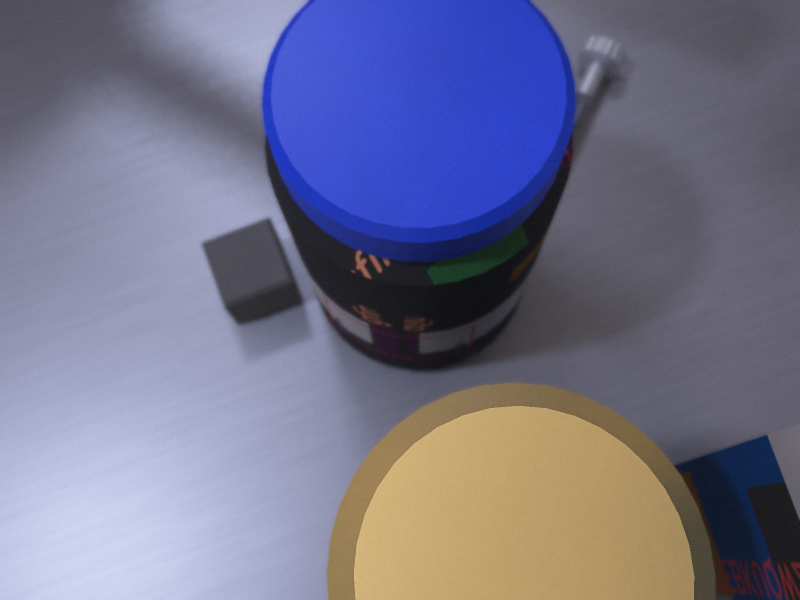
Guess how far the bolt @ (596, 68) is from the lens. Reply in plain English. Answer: The depth of the bolt @ (596, 68) is 10.9 inches.
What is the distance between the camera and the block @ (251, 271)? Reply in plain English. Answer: The z-distance from the camera to the block @ (251, 271) is 9.8 inches.
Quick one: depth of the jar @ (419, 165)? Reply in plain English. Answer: The depth of the jar @ (419, 165) is 6.2 inches.
